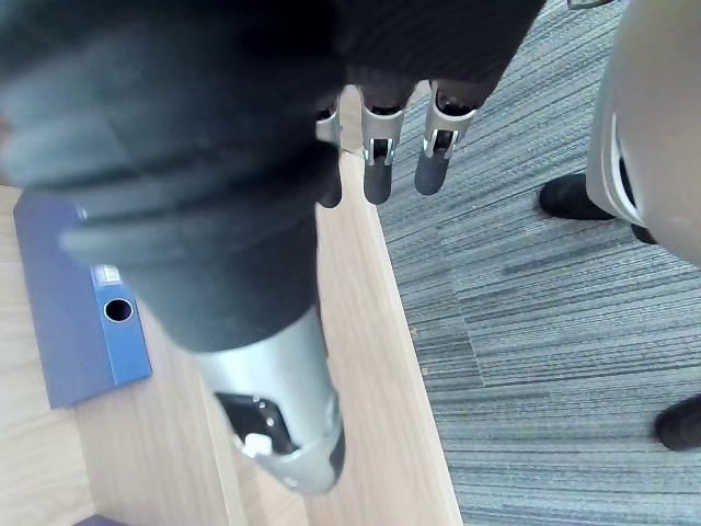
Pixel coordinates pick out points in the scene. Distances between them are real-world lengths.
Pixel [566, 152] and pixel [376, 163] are 0.52 m apart.
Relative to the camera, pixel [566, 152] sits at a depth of 0.52 m.
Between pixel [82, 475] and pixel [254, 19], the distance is 0.67 m.
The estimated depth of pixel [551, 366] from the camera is 0.55 m.
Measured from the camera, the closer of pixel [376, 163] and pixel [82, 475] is pixel [376, 163].
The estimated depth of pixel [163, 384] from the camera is 0.35 m.
